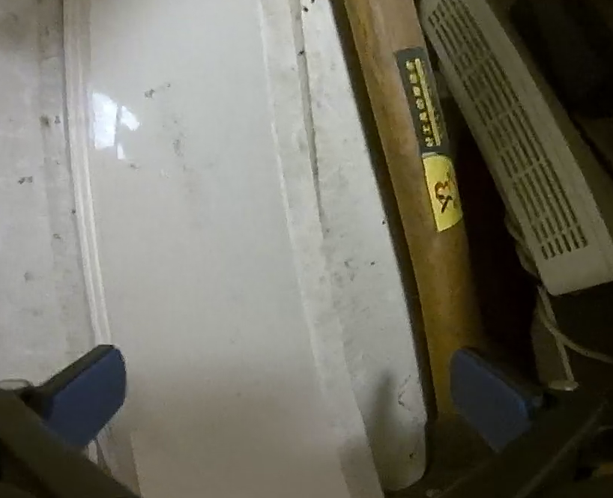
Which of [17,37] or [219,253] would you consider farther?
[17,37]

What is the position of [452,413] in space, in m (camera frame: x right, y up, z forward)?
(0.059, -0.067, 0.214)

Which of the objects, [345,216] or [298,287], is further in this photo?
[345,216]

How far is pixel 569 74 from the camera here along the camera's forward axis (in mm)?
193

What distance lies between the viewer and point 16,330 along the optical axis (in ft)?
0.921

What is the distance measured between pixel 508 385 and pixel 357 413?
2.97 inches

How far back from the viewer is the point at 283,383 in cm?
17.8

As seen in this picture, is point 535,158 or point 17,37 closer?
point 535,158

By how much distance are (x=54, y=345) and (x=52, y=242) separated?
0.060m

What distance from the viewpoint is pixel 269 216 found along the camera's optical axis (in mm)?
174

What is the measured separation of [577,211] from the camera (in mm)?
183

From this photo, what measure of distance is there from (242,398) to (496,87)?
152 millimetres

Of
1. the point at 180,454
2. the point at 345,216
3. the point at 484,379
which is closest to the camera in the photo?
the point at 484,379

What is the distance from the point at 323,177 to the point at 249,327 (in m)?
0.056

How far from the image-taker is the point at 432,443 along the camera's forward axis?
22.0cm

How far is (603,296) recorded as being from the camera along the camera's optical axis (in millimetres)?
222

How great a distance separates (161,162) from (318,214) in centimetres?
7.1

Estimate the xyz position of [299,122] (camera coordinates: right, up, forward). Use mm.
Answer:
(-2, 41, 176)

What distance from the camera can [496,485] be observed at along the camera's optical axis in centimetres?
6.3

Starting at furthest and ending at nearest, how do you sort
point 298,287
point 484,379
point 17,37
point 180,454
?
point 17,37
point 180,454
point 298,287
point 484,379

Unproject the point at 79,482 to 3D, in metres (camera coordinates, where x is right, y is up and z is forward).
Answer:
(-0.028, -0.030, 0.062)

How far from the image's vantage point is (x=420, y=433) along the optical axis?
0.713 feet

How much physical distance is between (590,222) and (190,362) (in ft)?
0.517
